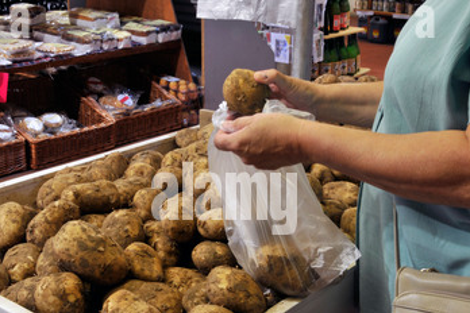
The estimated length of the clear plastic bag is 0.3 m.
